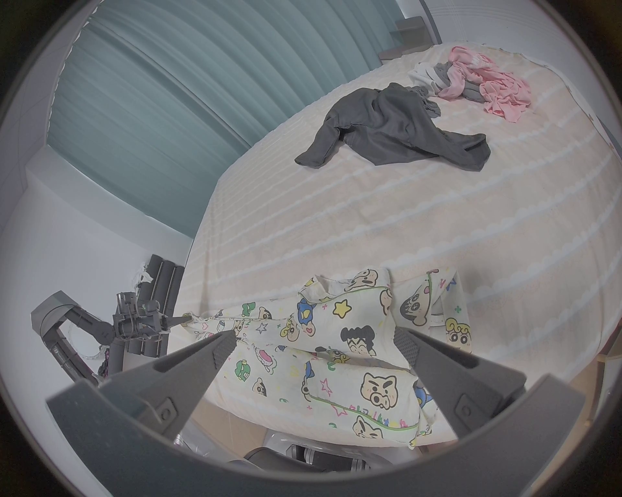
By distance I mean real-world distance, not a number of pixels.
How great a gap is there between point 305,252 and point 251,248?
0.663 ft

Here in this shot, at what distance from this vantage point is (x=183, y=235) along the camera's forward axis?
2107 millimetres

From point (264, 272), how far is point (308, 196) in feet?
0.732

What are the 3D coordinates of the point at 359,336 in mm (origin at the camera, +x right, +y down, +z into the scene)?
(57, 102, 177)

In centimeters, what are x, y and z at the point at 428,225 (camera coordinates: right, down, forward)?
(18.2, -3.7, 22.6)

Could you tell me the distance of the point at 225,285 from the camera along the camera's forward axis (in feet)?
1.559

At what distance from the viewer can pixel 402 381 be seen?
0.416ft

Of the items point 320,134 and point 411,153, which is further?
point 320,134

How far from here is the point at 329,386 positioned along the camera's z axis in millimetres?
177

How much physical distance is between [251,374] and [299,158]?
590mm

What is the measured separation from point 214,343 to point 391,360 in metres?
0.172

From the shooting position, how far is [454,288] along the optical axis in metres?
0.171

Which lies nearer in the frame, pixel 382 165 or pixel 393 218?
pixel 393 218

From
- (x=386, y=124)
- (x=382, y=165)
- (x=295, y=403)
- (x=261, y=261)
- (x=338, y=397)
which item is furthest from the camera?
(x=261, y=261)

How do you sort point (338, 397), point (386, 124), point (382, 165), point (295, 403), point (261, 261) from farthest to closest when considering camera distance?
point (261, 261), point (382, 165), point (386, 124), point (295, 403), point (338, 397)

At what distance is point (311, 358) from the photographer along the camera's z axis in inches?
8.24

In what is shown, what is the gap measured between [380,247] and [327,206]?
6.39 inches

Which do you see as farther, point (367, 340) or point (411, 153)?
point (411, 153)

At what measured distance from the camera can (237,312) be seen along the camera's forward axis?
0.375 m

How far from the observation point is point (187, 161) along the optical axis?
51.51 inches

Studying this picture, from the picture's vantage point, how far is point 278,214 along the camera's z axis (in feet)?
1.534

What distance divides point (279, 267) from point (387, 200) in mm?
264

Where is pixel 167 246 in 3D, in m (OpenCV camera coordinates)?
(-1.944, -0.035, 1.855)
